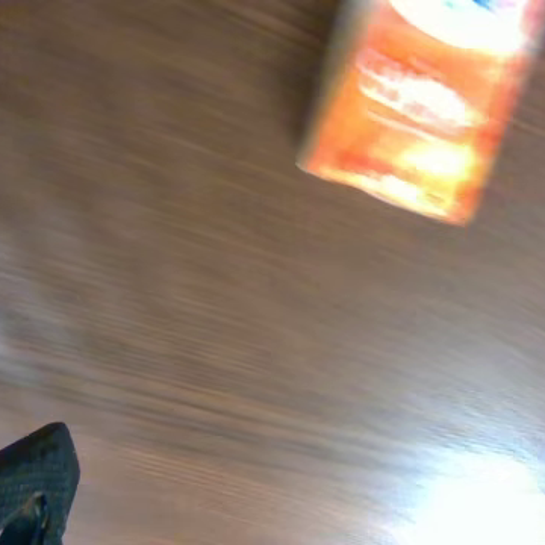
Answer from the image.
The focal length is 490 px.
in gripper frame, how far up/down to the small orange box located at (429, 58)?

Shift 6.6 centimetres up.

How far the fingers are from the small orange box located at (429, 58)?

Around 11.0 centimetres, I'd say.

